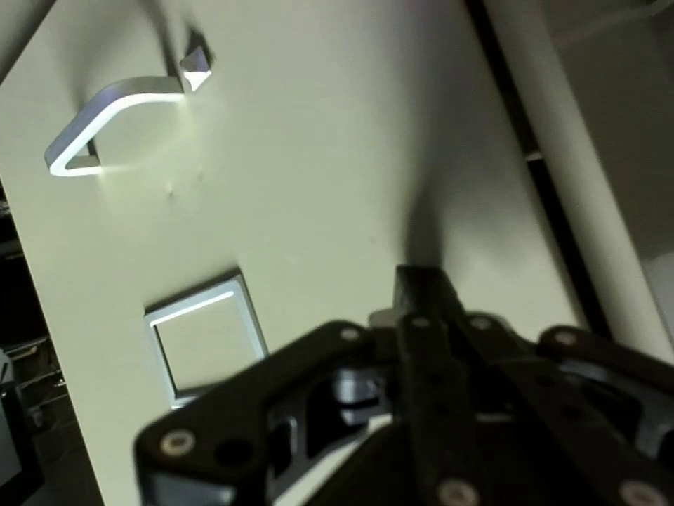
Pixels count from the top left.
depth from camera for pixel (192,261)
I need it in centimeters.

24.4 centimeters

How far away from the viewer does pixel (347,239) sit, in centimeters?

18.9 centimeters

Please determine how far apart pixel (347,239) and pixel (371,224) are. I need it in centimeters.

1.2 centimeters

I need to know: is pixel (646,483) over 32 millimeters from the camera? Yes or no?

yes

